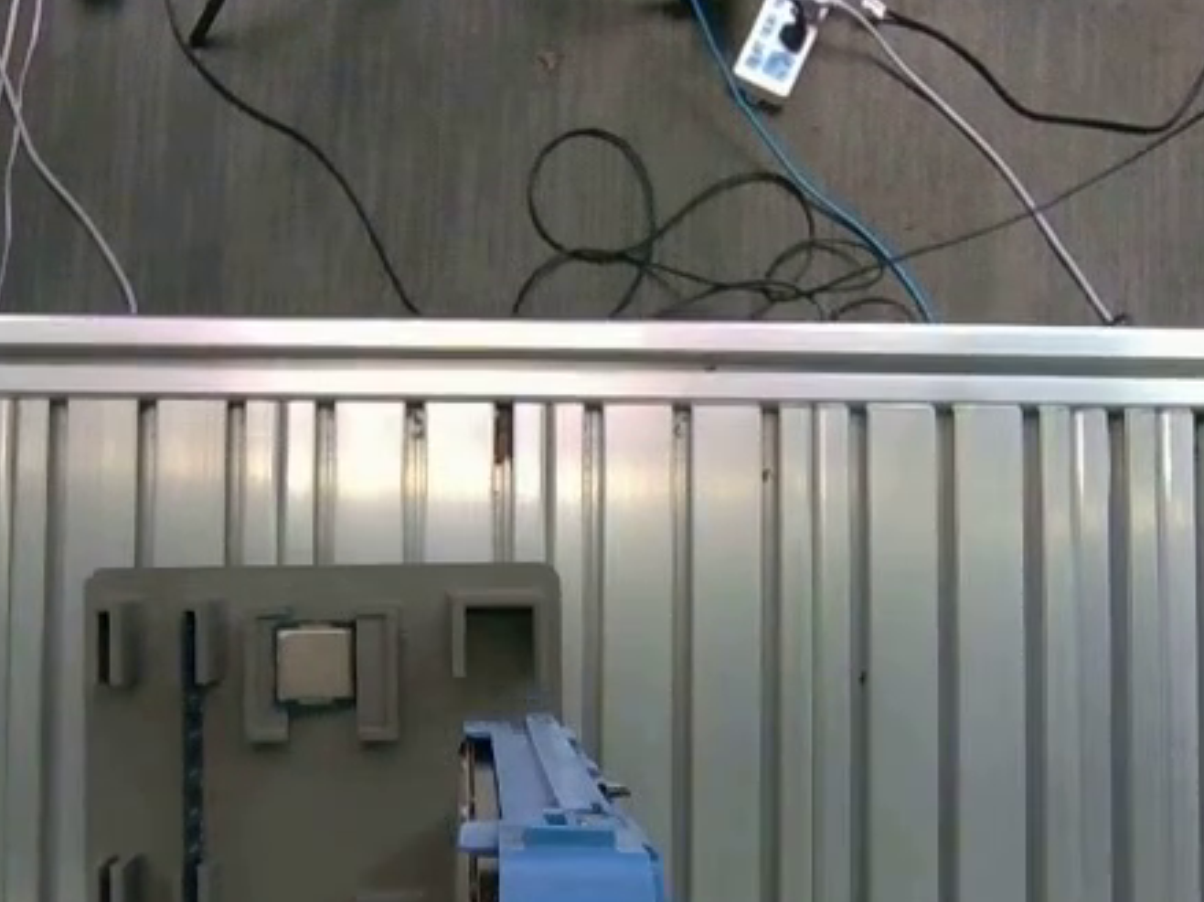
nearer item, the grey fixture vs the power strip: grey fixture
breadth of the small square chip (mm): 32
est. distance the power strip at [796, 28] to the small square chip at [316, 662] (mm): 1212
